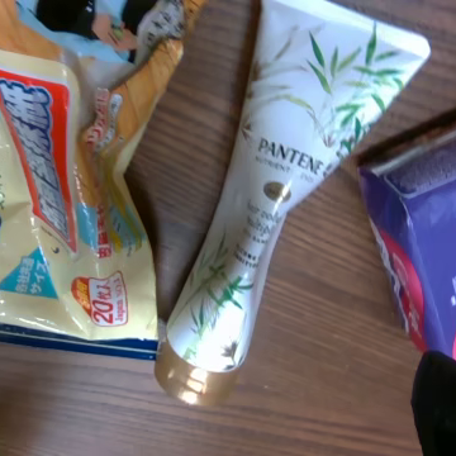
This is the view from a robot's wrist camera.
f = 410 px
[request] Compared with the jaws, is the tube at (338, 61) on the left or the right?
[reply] right
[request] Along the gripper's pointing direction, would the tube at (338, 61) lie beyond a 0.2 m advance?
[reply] no
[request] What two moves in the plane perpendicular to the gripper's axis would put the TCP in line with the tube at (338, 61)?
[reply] right by 0.065 m; up by 0.059 m
